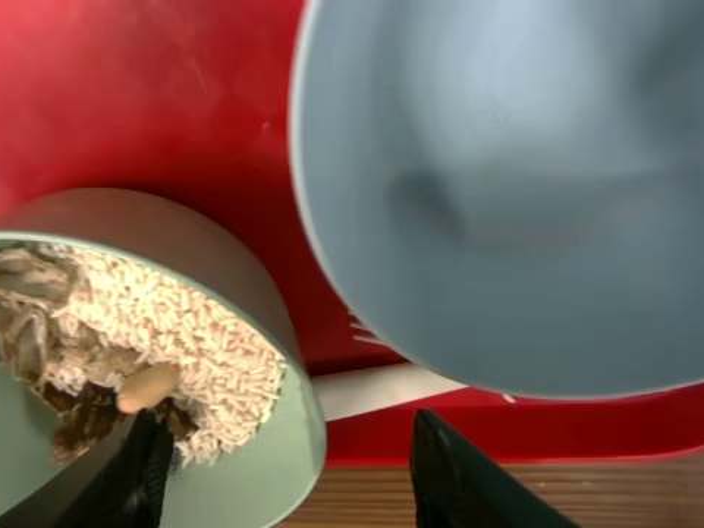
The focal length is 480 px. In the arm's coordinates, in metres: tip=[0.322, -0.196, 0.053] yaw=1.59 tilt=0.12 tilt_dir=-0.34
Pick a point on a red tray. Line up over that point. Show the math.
Red tray: pixel (0, 101)
Going straight down, the gripper lands at: (292, 334)
Offset right in the image ≈ -0.075 m
Offset up in the image ≈ 0.050 m
Image right, in the arm's axes = (cos(yaw), sin(yaw)) = (cos(1.59), sin(1.59)) = (-0.019, 1.000)
Image up, in the arm's axes = (-sin(yaw), cos(yaw)) = (-1.000, -0.019)
Move = offset right * image right + offset up * image up = -0.075 * (-0.019, 1.000) + 0.050 * (-1.000, -0.019) = (-0.049, -0.076) m
New position = tip + move = (0.322, -0.196) + (-0.049, -0.076) = (0.273, -0.272) m
Distance to move = sqrt((-0.049)^2 + (-0.076)^2) = 0.090 m
Lined up to begin with (within 0.02 m)? 0.090 >= 0.02, so no
